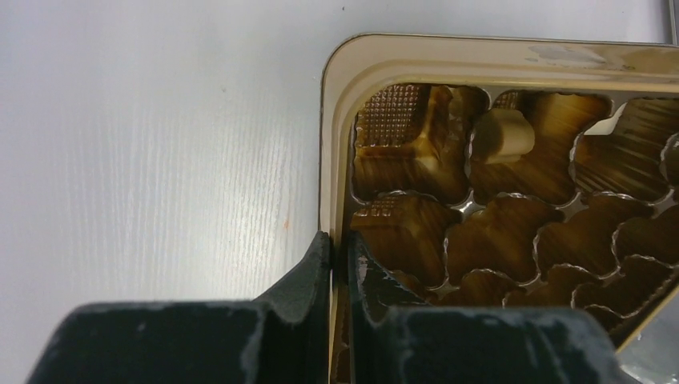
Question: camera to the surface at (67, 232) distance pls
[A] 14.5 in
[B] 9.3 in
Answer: B

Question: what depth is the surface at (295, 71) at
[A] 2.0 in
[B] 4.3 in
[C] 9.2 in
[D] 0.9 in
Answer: C

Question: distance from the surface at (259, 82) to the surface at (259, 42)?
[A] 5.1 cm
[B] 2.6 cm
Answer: B

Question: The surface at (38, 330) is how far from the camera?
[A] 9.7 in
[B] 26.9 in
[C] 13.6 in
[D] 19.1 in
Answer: A

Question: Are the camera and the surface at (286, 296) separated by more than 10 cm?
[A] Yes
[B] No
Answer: B

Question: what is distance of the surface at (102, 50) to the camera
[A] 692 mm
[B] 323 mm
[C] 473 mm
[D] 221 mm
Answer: D

